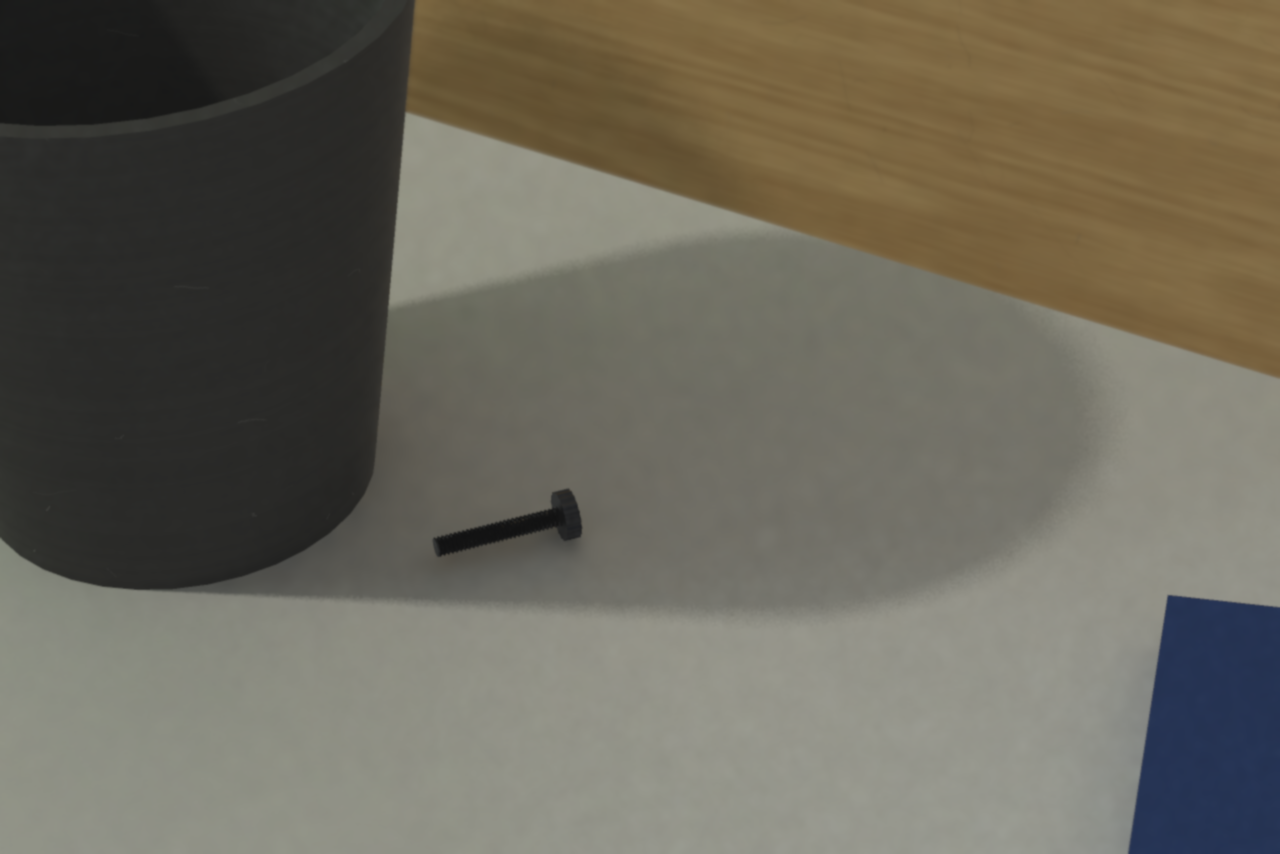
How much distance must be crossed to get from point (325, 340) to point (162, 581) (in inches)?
1.72

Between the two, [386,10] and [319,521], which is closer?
[386,10]

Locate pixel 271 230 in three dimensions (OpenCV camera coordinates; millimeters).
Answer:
(-47, -25, 428)

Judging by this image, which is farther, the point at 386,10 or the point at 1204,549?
the point at 1204,549

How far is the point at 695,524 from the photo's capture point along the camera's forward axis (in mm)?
473

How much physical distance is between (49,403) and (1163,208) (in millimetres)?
421

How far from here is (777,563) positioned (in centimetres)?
46.5

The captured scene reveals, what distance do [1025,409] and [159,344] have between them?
0.134 meters

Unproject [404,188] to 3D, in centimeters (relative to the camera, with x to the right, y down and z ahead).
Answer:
(-3.9, -3.9, 54.9)

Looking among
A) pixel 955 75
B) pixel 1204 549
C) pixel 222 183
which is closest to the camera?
pixel 222 183

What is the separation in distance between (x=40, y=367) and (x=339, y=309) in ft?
0.133

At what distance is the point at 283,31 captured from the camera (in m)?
0.478

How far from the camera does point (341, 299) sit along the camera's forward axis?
447 mm

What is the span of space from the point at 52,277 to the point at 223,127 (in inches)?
1.25

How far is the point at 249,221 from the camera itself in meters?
0.425

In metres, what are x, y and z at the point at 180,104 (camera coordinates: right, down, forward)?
(-0.068, -0.047, 0.489)

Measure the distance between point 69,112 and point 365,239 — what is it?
0.213ft

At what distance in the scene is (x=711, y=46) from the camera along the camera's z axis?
0.858m

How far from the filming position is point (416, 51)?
91.8 cm

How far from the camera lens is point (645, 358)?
1.663 feet

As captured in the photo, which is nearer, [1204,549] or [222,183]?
[222,183]

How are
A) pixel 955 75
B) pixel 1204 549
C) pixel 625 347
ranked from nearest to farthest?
pixel 1204 549 → pixel 625 347 → pixel 955 75

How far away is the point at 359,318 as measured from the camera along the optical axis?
1.489 ft
